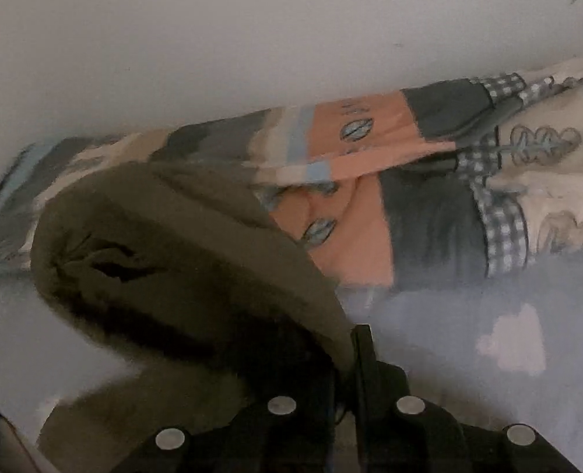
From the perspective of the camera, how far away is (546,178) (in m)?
0.371

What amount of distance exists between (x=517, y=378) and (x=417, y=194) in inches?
10.26

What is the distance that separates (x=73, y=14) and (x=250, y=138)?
78.3 centimetres

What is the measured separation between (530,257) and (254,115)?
1.878 feet

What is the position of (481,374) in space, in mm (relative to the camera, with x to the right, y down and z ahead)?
(202, 151, 327)

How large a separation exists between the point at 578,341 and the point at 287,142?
505mm

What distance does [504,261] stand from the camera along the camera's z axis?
385 mm

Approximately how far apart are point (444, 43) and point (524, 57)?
0.203 meters

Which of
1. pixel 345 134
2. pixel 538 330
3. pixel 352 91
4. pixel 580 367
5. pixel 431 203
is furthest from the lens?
pixel 352 91

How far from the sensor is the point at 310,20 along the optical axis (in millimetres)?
712

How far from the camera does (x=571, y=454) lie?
0.722 feet

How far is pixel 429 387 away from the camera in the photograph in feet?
1.098

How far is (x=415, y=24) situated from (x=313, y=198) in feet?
1.689

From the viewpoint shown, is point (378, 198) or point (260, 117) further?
point (260, 117)

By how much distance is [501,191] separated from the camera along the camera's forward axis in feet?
1.317

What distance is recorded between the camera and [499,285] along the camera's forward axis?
0.405 metres

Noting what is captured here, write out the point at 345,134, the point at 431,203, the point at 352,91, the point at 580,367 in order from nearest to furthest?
the point at 580,367 < the point at 431,203 < the point at 345,134 < the point at 352,91

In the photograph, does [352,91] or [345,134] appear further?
[352,91]

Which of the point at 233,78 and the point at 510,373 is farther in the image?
the point at 233,78

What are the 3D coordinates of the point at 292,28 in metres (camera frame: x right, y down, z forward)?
(-0.011, -0.481, 0.732)

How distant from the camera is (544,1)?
52.7 cm

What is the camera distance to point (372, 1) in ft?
2.142

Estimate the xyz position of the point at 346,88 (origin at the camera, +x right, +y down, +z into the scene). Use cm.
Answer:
(12.4, -35.5, 80.3)
